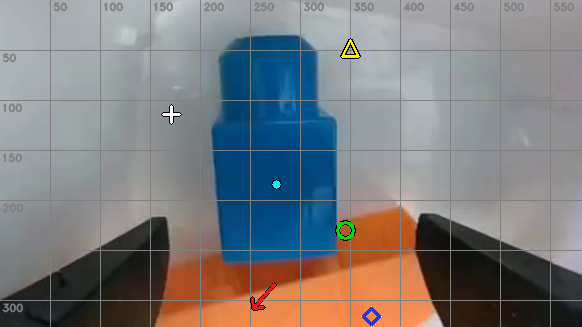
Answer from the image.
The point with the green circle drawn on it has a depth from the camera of 14 centimeters.
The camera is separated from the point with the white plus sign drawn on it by 13 centimeters.
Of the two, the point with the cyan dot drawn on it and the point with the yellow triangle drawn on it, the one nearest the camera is the point with the cyan dot drawn on it.
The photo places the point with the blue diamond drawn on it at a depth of 12 centimeters.
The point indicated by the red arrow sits 11 centimeters from the camera.
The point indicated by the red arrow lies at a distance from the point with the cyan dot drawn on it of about 4 centimeters.
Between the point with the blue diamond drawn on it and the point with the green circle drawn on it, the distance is 3 centimeters.
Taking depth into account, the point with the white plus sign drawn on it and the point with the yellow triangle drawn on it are 6 centimeters apart.
